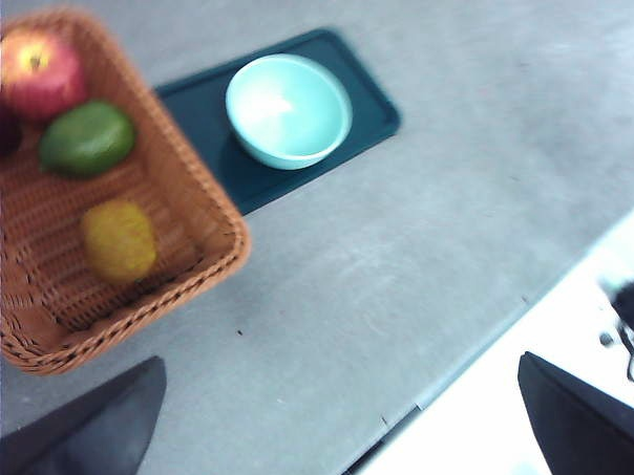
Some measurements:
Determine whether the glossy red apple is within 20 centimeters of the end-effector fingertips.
no
